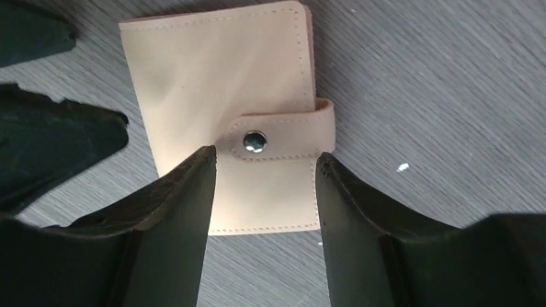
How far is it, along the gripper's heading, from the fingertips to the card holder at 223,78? 0.017 meters forward.
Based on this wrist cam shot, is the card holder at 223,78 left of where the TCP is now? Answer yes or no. yes
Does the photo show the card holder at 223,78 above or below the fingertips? Above.
